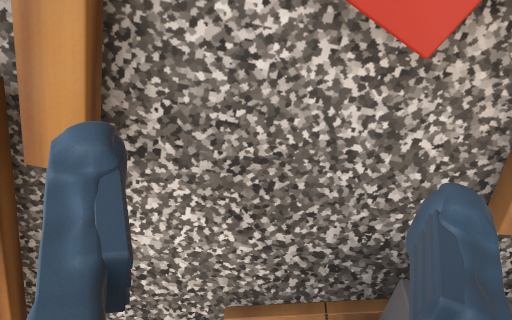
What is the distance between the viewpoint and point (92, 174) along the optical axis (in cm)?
9.8

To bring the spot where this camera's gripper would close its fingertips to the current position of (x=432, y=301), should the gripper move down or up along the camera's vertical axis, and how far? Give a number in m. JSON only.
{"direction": "down", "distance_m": 0.020}

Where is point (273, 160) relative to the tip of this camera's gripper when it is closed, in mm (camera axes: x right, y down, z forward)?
(7, -7, 186)

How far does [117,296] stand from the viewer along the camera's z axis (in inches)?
3.50

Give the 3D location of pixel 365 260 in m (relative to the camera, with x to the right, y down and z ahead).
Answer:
(0.080, 0.074, 0.354)

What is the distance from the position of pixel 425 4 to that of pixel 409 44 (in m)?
0.017

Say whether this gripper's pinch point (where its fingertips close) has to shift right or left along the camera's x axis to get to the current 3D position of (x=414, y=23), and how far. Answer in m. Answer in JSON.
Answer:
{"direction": "right", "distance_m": 0.062}

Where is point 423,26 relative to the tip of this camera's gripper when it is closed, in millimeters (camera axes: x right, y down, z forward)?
(66, -63, 80)

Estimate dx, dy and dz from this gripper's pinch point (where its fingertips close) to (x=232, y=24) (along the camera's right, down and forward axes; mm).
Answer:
(-17, -80, 139)

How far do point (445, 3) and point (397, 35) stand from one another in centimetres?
2.2

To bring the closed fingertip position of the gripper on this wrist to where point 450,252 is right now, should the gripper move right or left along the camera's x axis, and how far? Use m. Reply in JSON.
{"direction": "right", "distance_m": 0.037}

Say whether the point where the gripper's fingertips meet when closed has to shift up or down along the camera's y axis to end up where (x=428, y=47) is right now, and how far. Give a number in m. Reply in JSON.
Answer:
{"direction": "up", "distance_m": 0.055}

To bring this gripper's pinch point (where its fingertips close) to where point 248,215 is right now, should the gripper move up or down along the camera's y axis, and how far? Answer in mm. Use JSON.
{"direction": "down", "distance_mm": 32}

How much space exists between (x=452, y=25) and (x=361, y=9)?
0.128ft

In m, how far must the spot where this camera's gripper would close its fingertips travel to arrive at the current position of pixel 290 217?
0.215

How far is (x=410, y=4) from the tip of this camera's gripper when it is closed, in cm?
11.8

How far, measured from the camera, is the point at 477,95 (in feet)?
0.916

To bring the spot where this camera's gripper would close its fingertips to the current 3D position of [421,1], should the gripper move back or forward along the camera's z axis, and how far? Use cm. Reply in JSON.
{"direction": "forward", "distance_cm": 7.4}

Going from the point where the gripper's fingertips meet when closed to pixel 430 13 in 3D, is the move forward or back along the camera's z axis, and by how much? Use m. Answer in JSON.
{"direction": "forward", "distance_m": 0.076}

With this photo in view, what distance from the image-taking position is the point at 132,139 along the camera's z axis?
11.97 inches
